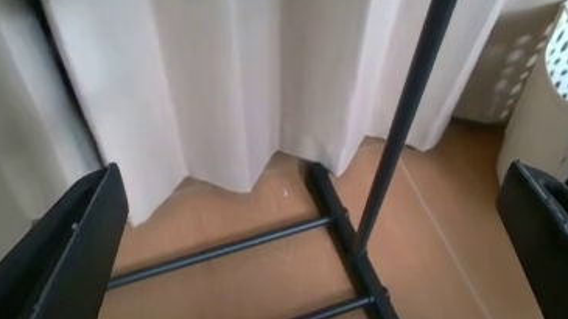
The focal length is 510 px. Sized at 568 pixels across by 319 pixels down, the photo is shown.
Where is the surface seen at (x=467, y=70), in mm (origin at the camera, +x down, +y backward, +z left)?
(-149, -877, -309)

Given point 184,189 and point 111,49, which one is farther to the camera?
point 184,189

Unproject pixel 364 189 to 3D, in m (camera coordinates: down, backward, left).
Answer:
(0.059, -0.999, -0.156)

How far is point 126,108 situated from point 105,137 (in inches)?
1.98

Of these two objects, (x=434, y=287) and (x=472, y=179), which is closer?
(x=434, y=287)

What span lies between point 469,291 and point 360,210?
241mm

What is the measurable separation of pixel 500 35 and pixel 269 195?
50.1 centimetres

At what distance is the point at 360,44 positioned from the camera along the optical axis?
722 mm

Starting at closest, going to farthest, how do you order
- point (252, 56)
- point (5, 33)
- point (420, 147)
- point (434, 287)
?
point (5, 33), point (252, 56), point (434, 287), point (420, 147)

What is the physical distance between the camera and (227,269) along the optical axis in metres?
0.874

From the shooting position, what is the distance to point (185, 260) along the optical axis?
0.863 m

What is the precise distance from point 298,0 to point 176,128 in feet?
0.925

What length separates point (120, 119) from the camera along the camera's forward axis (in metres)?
0.693

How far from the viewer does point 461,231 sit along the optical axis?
948mm

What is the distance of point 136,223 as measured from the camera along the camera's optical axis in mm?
867

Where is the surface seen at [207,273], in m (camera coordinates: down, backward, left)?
(0.198, -0.868, 0.134)

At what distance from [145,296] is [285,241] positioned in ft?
0.856

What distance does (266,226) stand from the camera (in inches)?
36.73

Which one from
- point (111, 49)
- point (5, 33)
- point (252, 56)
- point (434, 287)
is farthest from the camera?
point (434, 287)

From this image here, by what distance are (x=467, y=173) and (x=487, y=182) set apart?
4.3 centimetres

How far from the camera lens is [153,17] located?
0.663 m

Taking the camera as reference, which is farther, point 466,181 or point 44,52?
point 466,181

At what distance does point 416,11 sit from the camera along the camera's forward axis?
0.812 m
